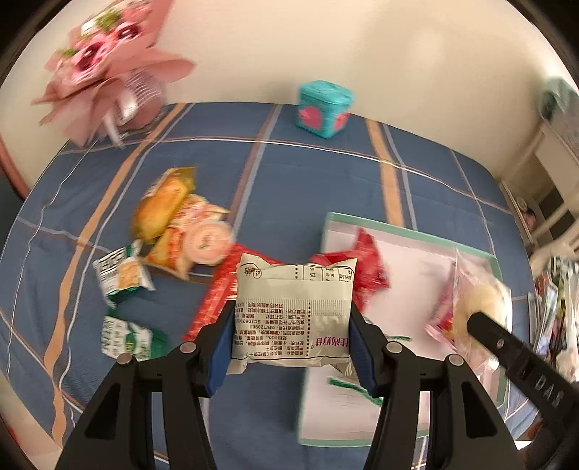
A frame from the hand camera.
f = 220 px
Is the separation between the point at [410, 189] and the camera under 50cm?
yes

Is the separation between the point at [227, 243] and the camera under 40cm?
yes

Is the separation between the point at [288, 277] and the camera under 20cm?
yes

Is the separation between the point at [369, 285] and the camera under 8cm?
no

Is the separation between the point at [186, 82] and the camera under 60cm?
yes

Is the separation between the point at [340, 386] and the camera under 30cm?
yes

